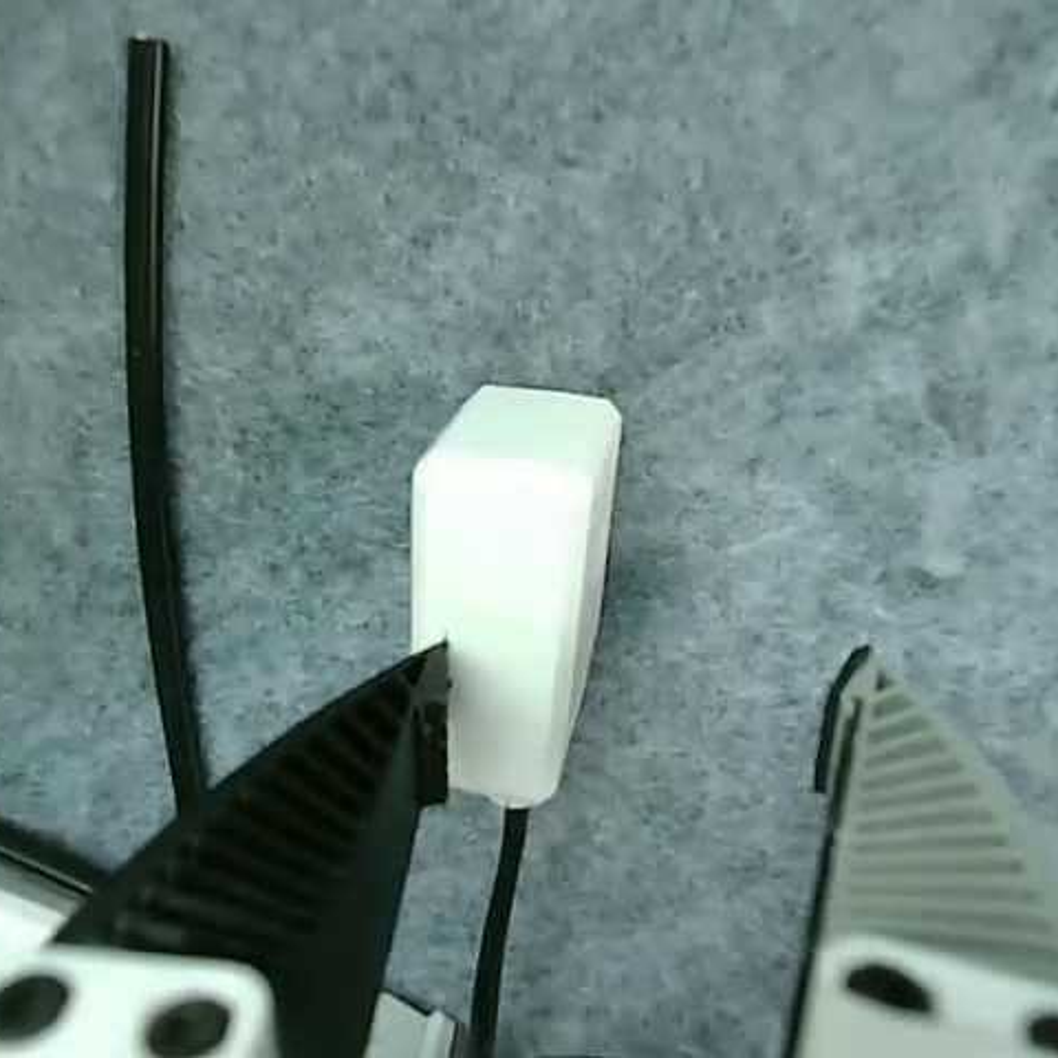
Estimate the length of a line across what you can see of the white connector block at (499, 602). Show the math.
Actual span ~ 5.4 cm
Opposite edges: (476, 795), (525, 388)
Span in the image = sqrt((525 - 476)**2 + (795 - 388)**2) = 410 px
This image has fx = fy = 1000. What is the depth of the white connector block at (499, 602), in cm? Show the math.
Distance = focal length * actual span / span in the image = 1000 * 5.4 / 410 = 13.2 cm
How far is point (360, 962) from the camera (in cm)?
9.7
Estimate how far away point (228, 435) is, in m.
0.14
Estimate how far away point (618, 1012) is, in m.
0.17
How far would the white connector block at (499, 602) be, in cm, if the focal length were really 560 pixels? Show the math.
Distance = focal length * actual span / span in the image = 560 * 5.4 / 410 = 7.4 cm
